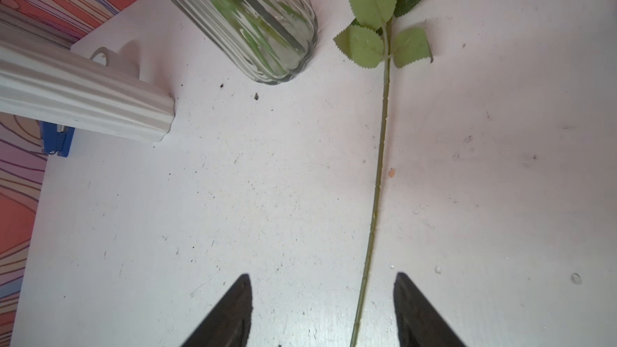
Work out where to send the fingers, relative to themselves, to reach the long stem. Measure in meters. 0.050 to the right, 0.087 up and 0.160 forward
